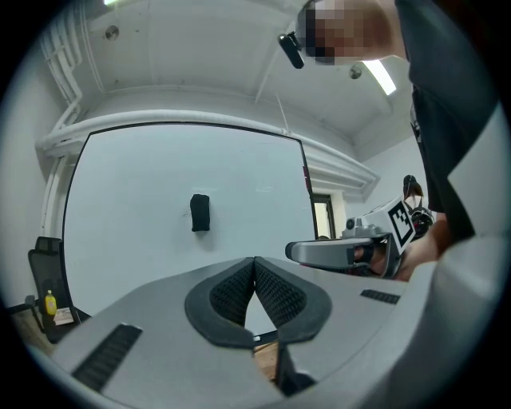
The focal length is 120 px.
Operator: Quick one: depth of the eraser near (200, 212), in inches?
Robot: 13.9 inches
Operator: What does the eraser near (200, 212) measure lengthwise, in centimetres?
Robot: 11.5 centimetres
